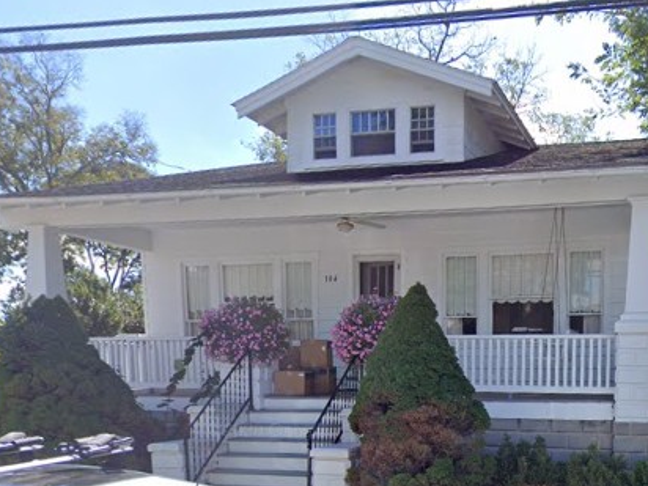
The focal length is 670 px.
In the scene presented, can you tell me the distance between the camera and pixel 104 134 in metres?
28.8

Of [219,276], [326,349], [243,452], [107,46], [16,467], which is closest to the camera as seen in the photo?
[16,467]

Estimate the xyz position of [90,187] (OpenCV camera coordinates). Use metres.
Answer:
(-3.61, -0.85, 10.70)

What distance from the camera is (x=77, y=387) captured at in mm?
8224

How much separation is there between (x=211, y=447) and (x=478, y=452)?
3.58 m

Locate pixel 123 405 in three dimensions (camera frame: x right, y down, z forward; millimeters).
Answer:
(-2505, 2034, 8587)

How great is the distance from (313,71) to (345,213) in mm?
3163

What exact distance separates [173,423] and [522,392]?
485 cm

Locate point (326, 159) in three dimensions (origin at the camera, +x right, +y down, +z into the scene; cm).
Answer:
(5, -139, 1130)

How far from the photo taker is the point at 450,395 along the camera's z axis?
698 centimetres

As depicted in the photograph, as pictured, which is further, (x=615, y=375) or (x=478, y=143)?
(x=478, y=143)

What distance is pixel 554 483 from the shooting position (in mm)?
6874

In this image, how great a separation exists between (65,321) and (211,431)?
2.38 m

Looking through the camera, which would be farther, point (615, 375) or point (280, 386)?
point (280, 386)

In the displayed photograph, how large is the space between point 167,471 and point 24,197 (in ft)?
15.1

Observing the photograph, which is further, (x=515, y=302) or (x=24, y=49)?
(x=515, y=302)

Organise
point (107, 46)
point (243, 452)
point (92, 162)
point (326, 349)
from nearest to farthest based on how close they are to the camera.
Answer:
point (107, 46), point (243, 452), point (326, 349), point (92, 162)

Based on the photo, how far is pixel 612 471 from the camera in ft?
22.3

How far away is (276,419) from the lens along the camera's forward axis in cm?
899

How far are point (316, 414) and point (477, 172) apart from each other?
149 inches

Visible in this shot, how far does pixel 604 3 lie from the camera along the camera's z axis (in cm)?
602

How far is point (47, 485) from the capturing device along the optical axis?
3.24 meters

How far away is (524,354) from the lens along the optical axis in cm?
834
